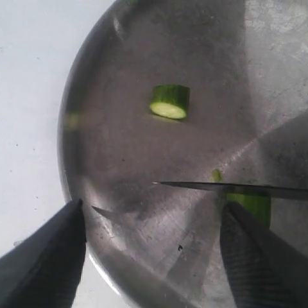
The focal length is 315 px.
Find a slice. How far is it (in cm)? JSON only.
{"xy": [170, 102], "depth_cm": 17.0}
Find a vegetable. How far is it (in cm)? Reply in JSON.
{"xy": [256, 206], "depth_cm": 17.0}
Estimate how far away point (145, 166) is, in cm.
19.3
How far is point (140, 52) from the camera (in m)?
0.20
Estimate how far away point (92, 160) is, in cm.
19.1
